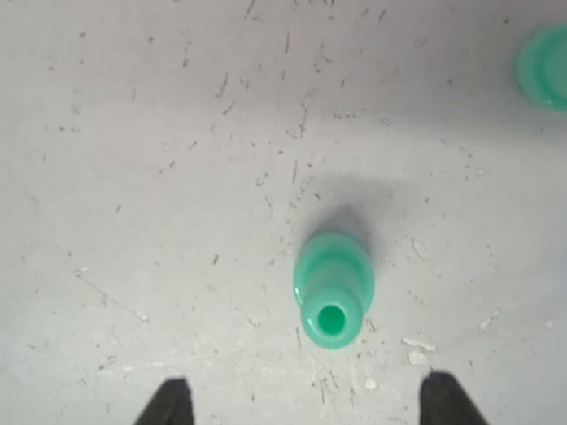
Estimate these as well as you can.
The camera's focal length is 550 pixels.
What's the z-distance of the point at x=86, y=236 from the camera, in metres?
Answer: 0.206 m
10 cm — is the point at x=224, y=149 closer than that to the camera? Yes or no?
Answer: No
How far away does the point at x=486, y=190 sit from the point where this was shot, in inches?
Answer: 7.3 in
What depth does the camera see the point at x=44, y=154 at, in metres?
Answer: 0.201 m
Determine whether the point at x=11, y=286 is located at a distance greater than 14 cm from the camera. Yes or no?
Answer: Yes
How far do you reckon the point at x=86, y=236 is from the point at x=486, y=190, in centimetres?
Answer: 14.2 cm
